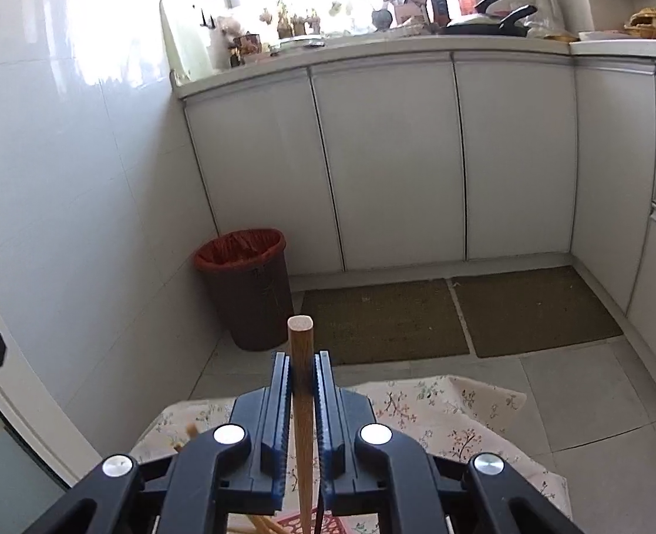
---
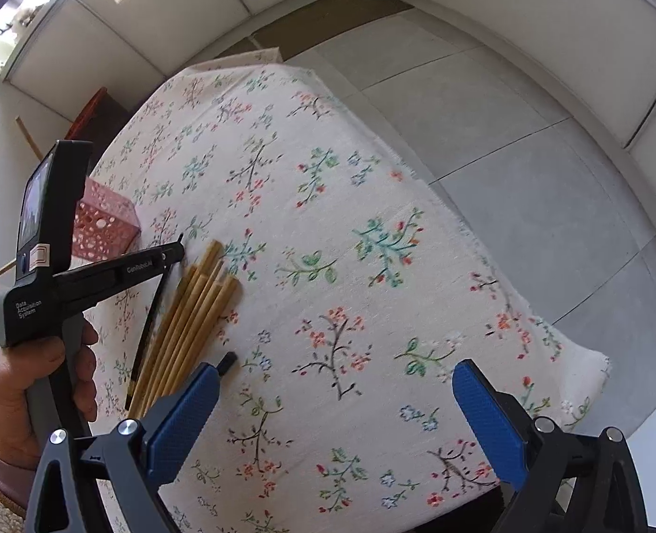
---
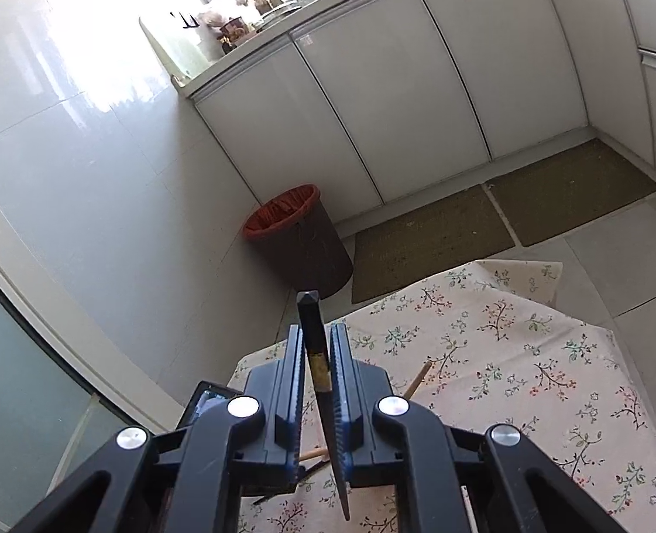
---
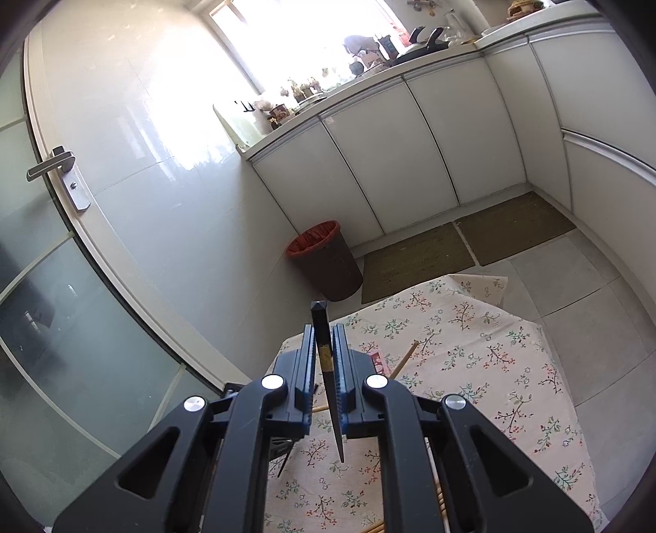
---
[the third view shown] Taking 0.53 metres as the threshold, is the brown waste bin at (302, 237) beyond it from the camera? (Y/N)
Y

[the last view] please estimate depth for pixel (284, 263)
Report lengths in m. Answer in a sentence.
Relative to the camera, pixel (284, 263) sits at a depth of 1.113 metres.

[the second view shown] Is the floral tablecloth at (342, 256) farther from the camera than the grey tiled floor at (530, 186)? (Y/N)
N

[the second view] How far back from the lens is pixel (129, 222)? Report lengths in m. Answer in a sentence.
Measured from the camera, pixel (129, 222) is 0.269 metres away.

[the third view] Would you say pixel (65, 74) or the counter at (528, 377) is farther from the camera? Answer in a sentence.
Of pixel (65, 74) and the counter at (528, 377), the one farther from the camera is pixel (65, 74).

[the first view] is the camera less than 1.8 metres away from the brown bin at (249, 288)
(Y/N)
Y

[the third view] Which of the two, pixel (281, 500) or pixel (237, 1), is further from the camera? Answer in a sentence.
For pixel (281, 500) versus pixel (237, 1), the deeper object is pixel (237, 1).

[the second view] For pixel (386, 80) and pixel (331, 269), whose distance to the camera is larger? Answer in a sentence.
Of pixel (386, 80) and pixel (331, 269), the more remote from the camera is pixel (386, 80).

